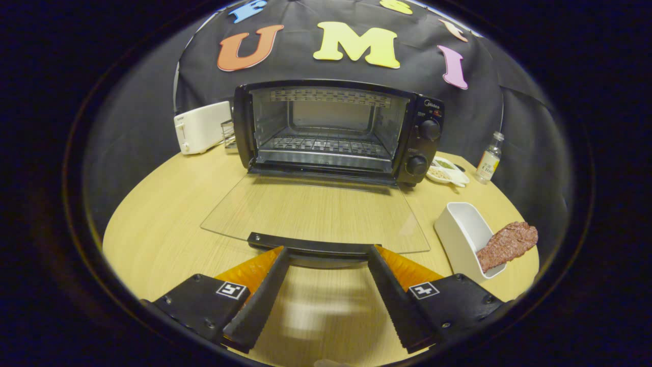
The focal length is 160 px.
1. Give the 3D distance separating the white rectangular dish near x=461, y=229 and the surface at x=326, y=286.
17.4 centimeters
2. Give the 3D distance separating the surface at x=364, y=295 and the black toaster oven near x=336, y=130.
44.1 centimeters
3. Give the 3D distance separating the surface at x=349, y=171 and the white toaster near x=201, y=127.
44.9 centimeters
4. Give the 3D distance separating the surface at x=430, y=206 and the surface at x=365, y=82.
26.3 centimeters
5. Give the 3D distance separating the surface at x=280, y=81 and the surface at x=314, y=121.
25.5 centimeters
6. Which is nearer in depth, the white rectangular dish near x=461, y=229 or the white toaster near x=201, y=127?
the white rectangular dish
